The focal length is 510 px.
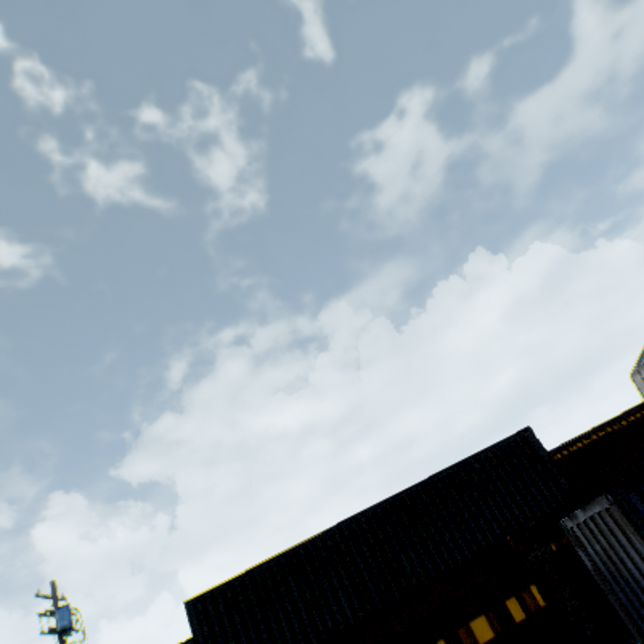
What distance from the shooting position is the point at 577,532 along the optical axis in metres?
10.3

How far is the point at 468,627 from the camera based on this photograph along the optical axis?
4.06m

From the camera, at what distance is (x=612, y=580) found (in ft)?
32.0

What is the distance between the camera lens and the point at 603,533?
9.46m

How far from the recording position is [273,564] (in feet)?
51.6
